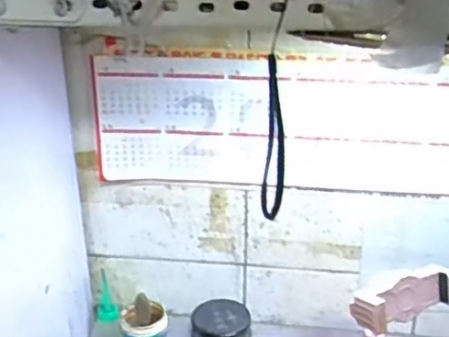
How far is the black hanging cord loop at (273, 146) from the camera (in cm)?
43.6
